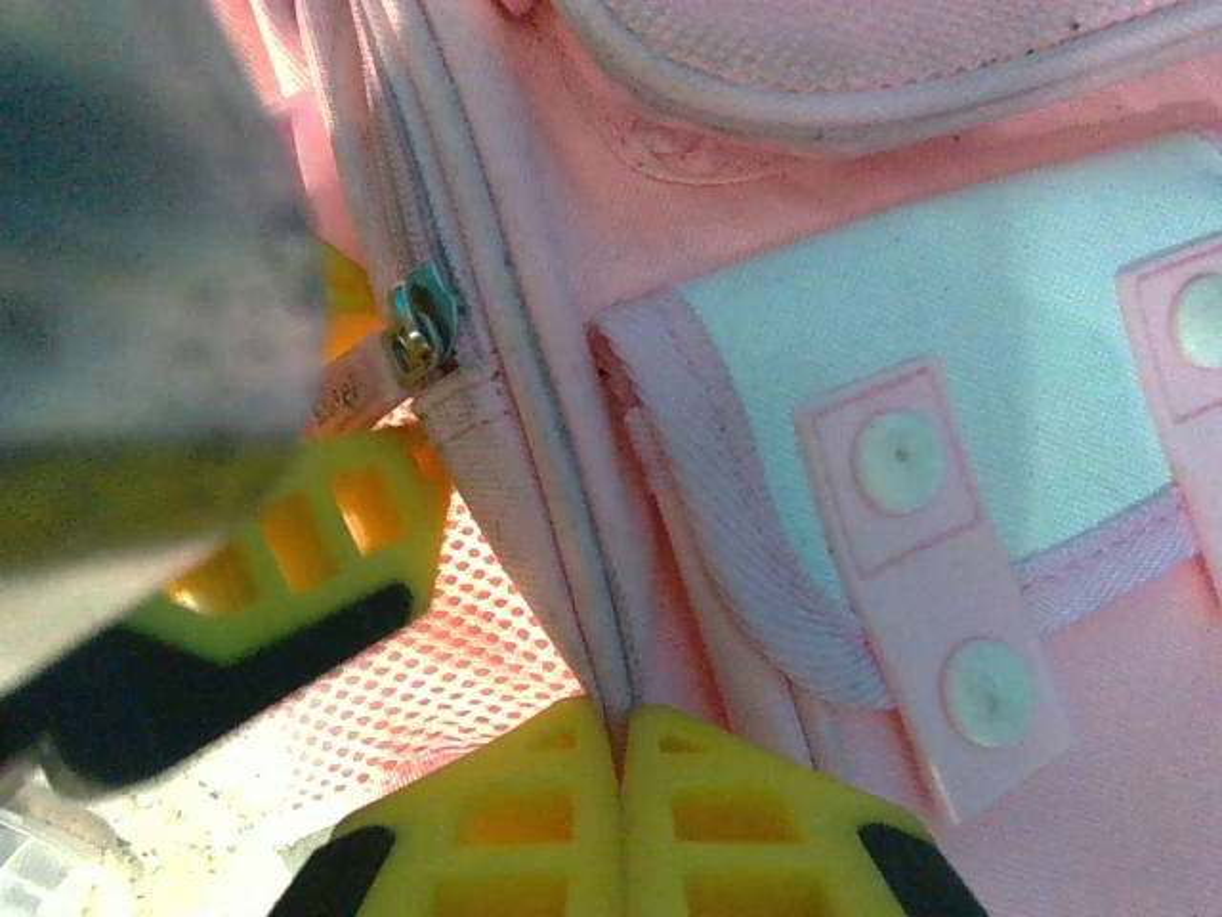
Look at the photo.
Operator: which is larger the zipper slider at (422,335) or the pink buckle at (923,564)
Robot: pink buckle
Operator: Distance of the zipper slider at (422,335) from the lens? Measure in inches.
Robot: 3.6
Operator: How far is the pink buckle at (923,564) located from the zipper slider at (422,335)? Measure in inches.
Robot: 2.8
